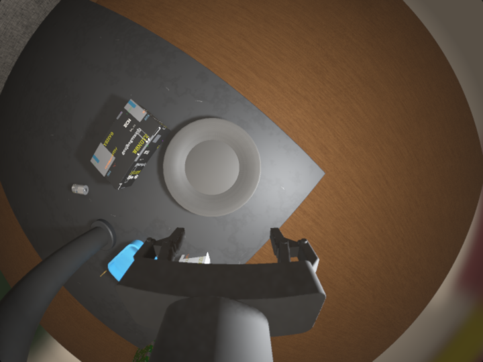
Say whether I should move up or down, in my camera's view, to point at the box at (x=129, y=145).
Up, in its own frame.

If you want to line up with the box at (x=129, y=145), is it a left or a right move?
For the box at (x=129, y=145), it's left.

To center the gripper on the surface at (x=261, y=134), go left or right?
Right for the surface at (x=261, y=134).

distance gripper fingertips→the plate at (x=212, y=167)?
About 27.9 centimetres.

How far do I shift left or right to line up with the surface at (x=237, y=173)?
0.5 centimetres right or so.

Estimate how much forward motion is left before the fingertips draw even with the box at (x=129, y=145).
20.7 centimetres or so.

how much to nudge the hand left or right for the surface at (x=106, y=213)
Estimate: 35.4 centimetres left.

